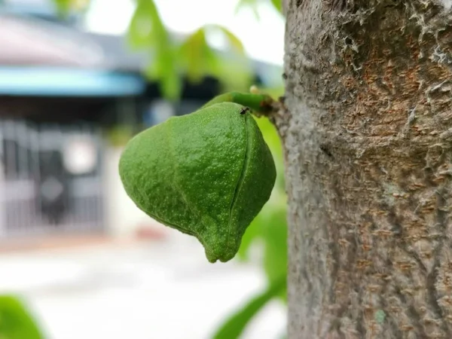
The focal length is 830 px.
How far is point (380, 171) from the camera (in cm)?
24.7
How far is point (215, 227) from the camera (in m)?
0.27
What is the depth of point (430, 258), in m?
0.25
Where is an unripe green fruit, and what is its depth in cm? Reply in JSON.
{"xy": [202, 175], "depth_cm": 26.2}
